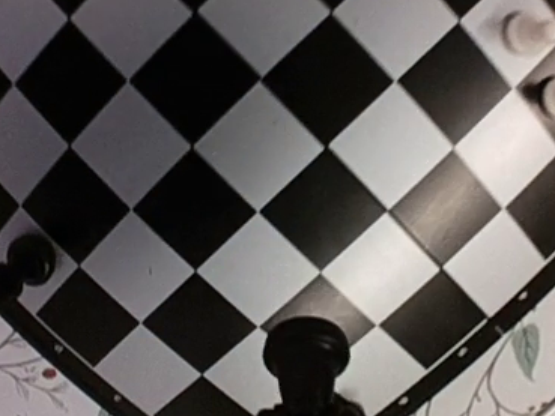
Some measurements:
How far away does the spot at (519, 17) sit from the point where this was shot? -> 155mm
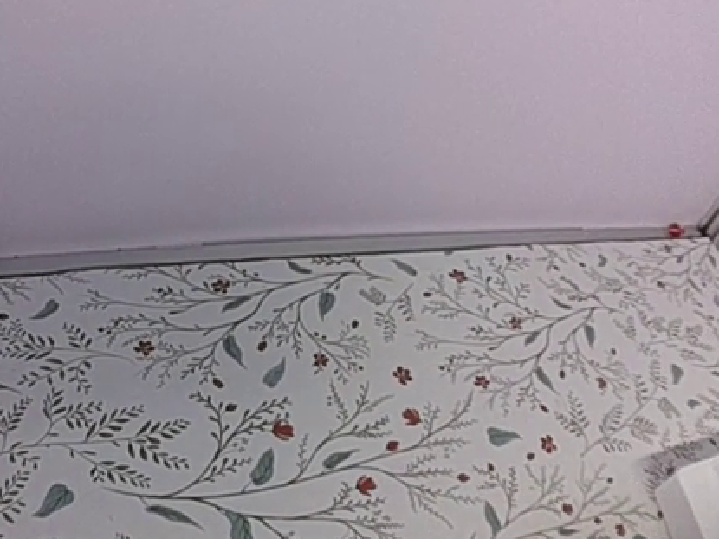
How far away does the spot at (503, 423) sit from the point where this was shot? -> 483mm
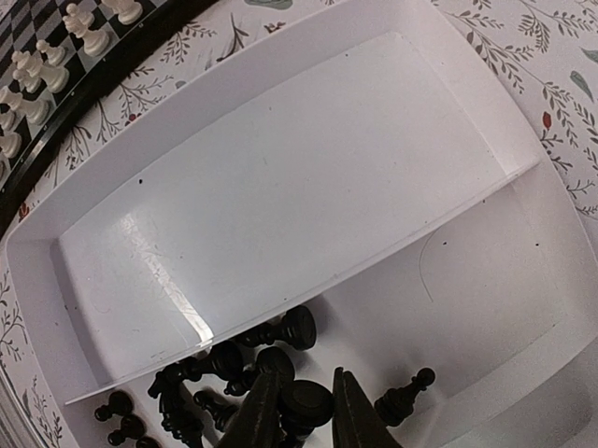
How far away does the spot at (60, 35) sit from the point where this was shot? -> 175mm
